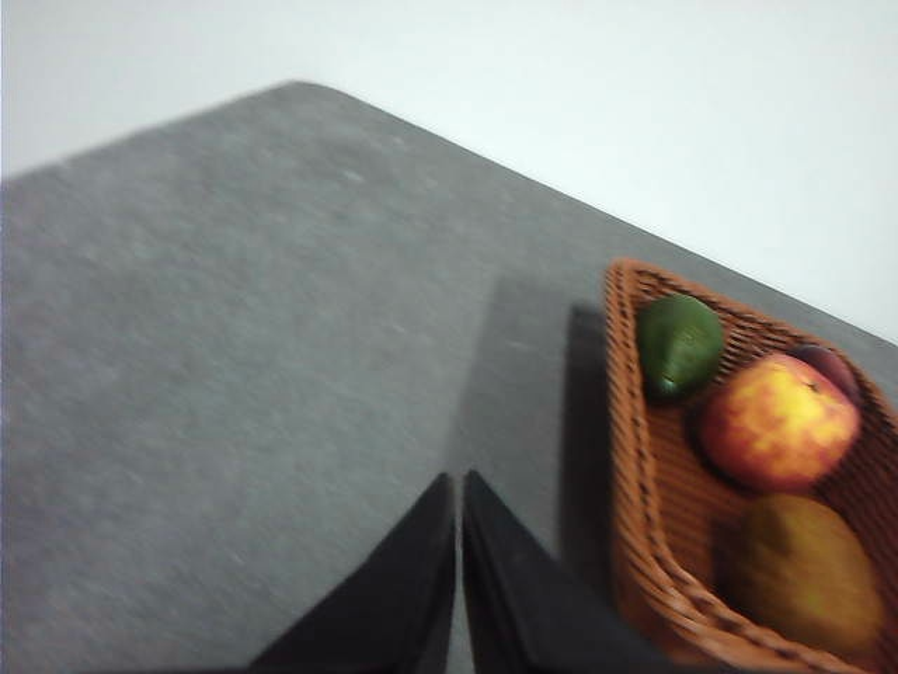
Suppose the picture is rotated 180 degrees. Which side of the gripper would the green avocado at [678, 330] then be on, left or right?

Left.

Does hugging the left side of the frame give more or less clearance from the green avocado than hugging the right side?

More.

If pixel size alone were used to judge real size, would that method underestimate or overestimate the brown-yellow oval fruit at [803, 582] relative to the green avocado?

Overestimate.

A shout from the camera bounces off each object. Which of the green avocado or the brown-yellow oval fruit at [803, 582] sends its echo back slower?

The green avocado.

